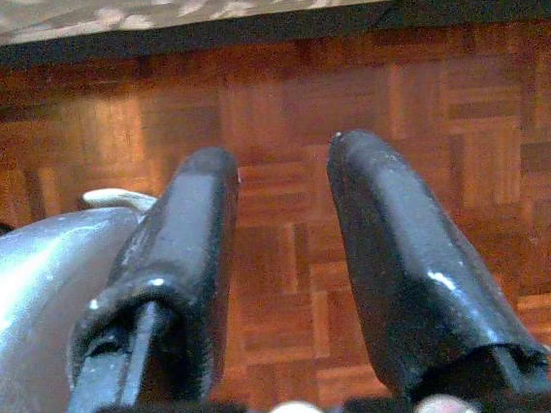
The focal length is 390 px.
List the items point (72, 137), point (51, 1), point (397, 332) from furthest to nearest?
point (72, 137), point (51, 1), point (397, 332)

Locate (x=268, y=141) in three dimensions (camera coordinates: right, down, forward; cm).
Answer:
(-1.4, -12.0, 70.5)

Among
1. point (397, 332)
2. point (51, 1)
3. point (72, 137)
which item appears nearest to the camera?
point (397, 332)

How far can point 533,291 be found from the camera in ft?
2.668

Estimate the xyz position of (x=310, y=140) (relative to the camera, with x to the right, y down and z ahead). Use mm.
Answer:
(64, -123, 712)

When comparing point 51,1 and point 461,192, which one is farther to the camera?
point 461,192

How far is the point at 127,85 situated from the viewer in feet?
2.185

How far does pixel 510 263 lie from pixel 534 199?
0.462 feet

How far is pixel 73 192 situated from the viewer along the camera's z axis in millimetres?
694

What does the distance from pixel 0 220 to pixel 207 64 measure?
1.532 feet

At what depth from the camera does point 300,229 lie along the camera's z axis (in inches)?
29.23

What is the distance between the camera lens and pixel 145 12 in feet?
1.366

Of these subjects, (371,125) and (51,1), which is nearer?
(51,1)

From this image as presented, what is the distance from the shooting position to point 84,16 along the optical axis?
15.81 inches

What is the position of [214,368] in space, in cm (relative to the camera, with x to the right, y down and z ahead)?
(-1.1, 2.9, 6.8)

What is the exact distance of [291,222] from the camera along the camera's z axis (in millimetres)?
739

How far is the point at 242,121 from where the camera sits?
697 millimetres

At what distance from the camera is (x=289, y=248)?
75.2cm

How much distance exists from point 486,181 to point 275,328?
0.520 meters

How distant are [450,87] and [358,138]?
75.1cm

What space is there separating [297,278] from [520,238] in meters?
0.474

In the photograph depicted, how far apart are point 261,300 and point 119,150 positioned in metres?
0.390
